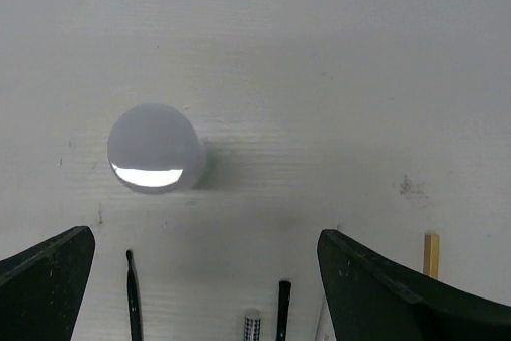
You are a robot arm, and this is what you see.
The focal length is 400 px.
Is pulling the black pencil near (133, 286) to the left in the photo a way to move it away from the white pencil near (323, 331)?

yes

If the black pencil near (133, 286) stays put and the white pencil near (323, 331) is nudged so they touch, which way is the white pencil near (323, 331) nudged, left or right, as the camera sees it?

left

